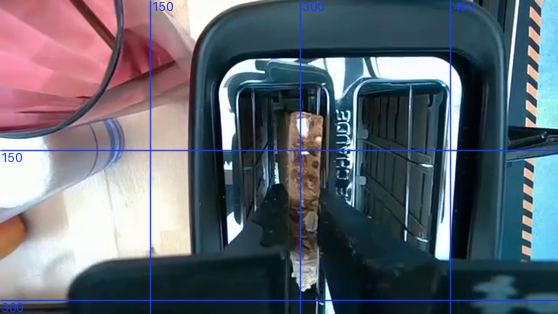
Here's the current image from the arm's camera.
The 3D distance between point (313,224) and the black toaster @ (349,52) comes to 6 cm.
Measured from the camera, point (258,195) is 13 cm away.
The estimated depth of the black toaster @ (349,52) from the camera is 10 cm.
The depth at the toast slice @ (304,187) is 10 cm.
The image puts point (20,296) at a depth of 29 cm.
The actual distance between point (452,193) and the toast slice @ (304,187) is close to 6 cm.
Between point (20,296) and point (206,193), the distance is 33 cm.
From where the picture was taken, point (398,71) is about 10 cm away.
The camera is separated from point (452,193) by 11 cm.
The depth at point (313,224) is 10 cm.
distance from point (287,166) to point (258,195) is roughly 3 cm
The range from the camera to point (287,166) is 10 cm.
